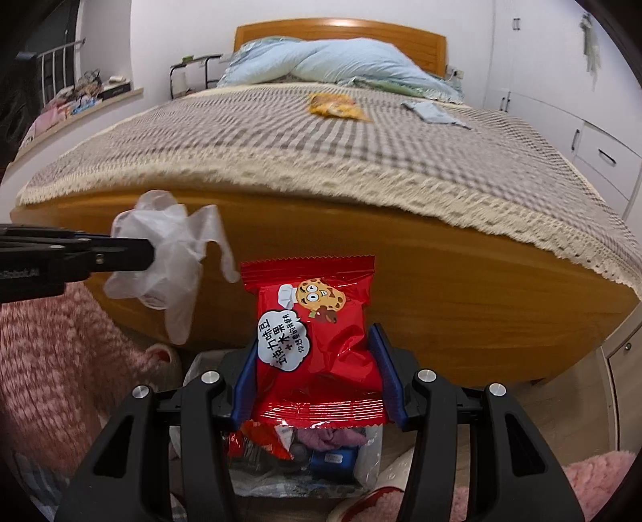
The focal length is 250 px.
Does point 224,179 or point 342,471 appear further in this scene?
point 342,471

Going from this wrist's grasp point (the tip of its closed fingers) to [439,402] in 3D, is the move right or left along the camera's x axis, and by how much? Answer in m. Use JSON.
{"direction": "right", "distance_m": 0.036}

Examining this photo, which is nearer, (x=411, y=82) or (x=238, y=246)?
(x=238, y=246)

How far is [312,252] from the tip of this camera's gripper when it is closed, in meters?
0.086

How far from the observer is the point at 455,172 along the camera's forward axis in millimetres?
178

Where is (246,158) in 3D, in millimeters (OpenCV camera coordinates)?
(-58, -85, 177)

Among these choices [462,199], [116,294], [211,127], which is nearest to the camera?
[116,294]

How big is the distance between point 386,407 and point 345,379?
20 millimetres

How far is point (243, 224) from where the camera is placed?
0.193m

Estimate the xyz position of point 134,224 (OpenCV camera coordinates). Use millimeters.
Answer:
(-107, -24, 112)

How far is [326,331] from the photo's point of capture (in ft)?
0.319

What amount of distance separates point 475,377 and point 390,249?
0.351m

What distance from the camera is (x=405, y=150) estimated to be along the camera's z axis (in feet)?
0.655

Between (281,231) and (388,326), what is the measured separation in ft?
0.502

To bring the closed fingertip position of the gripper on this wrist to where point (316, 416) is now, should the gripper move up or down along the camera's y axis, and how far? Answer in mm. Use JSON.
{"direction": "down", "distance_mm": 23}

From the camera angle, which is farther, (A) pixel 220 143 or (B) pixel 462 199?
(A) pixel 220 143

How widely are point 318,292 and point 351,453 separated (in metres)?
0.291

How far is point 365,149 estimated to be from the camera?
0.186 meters

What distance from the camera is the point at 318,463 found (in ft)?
0.845

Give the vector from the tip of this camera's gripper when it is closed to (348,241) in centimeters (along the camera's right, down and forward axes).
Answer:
(2.1, -5.5, 5.7)

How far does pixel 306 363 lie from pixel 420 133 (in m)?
0.314

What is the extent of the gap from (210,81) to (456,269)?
2.226m

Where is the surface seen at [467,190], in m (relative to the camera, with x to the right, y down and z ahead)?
(0.117, -0.059, 0.164)

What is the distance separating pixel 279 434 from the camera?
0.830 feet

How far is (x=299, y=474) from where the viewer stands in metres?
0.251

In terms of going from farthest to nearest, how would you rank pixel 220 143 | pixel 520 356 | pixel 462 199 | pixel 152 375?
pixel 152 375
pixel 520 356
pixel 220 143
pixel 462 199

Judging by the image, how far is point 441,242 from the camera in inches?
6.72
